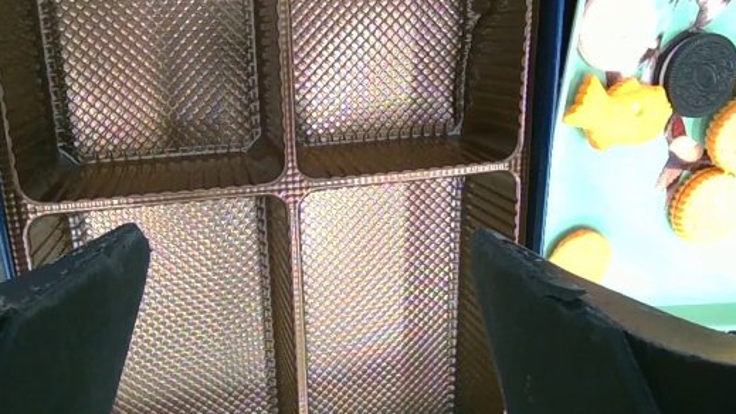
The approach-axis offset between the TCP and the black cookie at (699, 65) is 151 millimetres.
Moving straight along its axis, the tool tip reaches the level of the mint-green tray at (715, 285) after 93 millimetres.
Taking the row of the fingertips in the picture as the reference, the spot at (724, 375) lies below it.
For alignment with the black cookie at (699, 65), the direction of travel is right.
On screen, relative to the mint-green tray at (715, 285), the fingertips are higher.
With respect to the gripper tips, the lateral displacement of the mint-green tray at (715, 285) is 264 millimetres to the right.
